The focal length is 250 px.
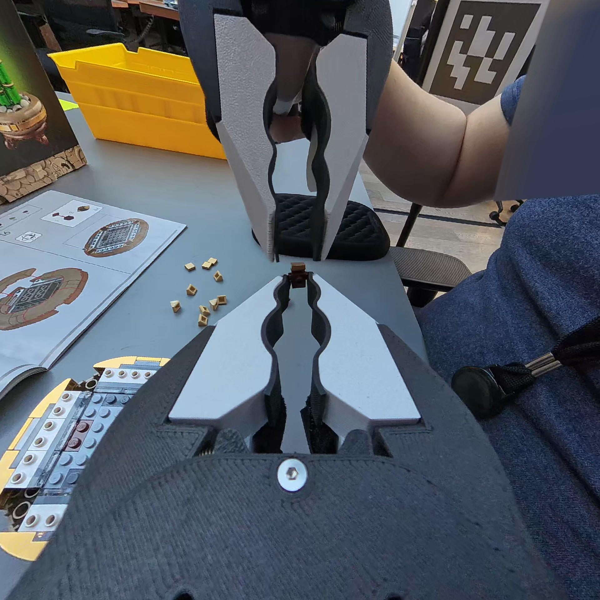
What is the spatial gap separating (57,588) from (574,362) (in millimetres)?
206

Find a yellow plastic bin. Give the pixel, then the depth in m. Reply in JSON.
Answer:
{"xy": [136, 103], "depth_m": 0.385}

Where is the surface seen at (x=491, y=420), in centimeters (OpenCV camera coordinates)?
(12.6, 7.9, 16.6)

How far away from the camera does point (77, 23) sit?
1.62 meters

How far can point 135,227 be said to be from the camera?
0.29m

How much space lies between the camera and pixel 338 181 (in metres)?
0.12

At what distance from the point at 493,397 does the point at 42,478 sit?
256 millimetres

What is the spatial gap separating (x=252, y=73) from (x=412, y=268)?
381mm

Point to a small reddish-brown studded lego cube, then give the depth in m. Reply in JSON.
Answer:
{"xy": [297, 281], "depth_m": 0.145}

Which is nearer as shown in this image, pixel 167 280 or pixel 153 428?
pixel 153 428

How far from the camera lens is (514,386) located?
0.15 m

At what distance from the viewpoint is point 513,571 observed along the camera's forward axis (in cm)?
3.9

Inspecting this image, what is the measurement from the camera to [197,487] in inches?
1.91

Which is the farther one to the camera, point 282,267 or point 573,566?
point 282,267

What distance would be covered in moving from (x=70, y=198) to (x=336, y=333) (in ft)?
1.27

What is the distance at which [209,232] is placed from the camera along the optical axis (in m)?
0.31

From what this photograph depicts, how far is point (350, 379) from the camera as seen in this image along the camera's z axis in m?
0.07

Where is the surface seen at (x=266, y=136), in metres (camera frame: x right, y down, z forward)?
(-0.015, -0.073, 0.112)

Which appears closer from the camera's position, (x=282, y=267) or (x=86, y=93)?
(x=282, y=267)
